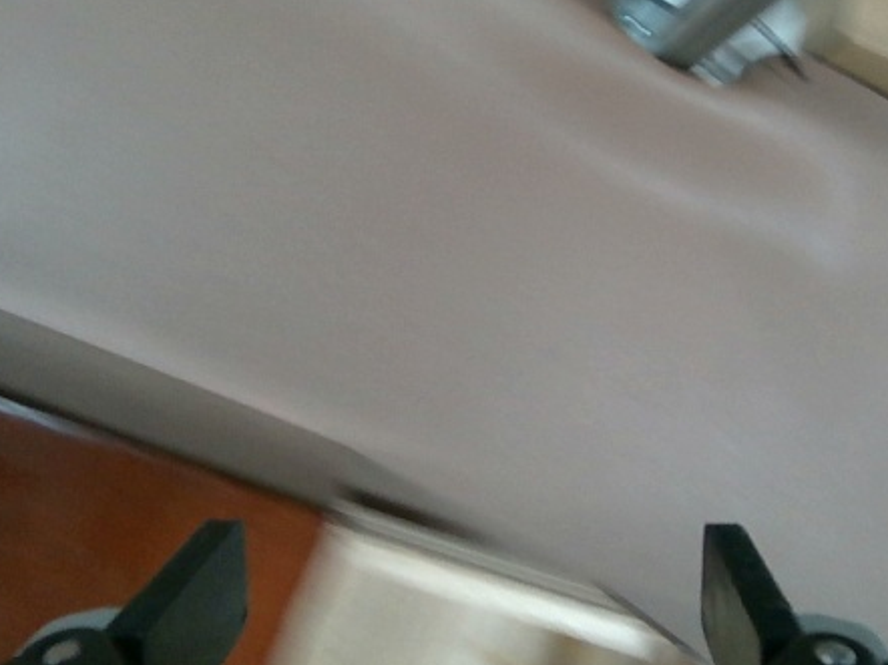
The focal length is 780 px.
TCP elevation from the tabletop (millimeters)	292
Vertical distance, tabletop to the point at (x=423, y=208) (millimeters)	0
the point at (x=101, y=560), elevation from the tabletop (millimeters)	210
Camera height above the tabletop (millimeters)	460
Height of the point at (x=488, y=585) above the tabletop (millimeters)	156
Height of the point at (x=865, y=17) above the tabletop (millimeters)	48
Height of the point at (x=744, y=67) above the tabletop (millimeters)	0
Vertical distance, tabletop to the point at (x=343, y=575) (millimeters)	210
